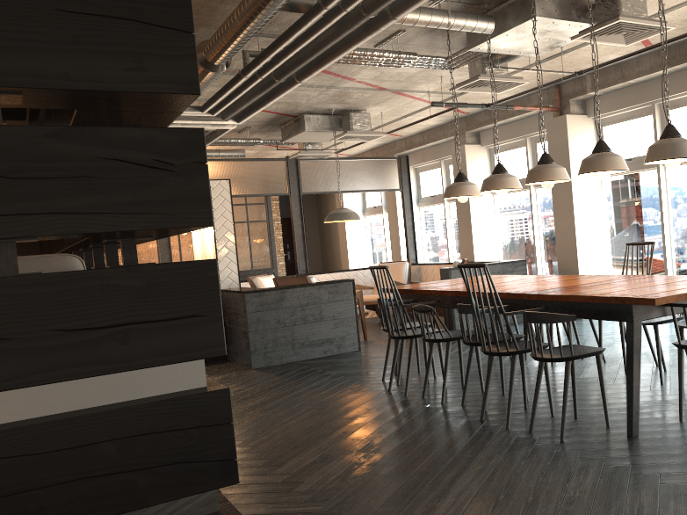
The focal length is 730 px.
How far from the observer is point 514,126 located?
10.9m

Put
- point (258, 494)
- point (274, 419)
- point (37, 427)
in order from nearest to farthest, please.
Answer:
point (37, 427) < point (258, 494) < point (274, 419)

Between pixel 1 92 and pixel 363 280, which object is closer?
pixel 1 92

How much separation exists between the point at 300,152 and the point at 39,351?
10412 mm

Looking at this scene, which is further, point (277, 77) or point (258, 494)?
point (277, 77)

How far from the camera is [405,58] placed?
687cm

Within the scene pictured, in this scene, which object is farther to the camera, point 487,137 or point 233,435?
point 487,137

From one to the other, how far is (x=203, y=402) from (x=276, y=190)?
10580 mm

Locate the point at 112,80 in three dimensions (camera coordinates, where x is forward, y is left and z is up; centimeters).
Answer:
(231, 60, 49)

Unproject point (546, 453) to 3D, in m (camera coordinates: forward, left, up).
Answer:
(3.81, -1.06, -1.06)

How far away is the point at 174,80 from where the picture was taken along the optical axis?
236 centimetres

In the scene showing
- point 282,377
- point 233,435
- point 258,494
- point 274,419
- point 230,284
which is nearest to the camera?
point 233,435

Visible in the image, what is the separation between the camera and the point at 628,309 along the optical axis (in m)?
3.85

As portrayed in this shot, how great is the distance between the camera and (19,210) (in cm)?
223

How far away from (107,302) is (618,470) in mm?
2353

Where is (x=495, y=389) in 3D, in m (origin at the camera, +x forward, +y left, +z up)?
(5.58, -1.14, -1.02)

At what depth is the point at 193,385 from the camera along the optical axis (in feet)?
7.92

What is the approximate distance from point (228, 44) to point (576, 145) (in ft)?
15.9

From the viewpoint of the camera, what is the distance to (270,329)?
27.6 feet

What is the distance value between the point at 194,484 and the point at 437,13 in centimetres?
430

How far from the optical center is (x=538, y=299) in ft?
15.1

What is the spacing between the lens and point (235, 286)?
950cm

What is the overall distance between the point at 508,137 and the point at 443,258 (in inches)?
134
